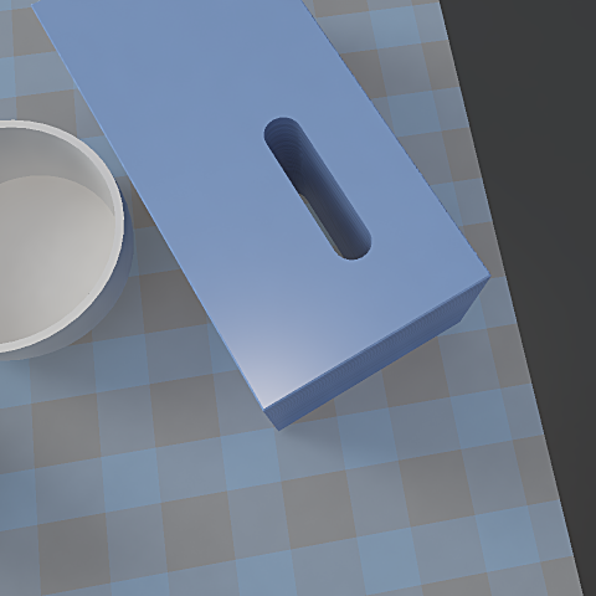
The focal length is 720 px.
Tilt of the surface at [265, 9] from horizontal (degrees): 0°
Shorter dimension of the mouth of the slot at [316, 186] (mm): 12 mm
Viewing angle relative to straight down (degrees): 16°
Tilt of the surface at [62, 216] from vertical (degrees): 90°
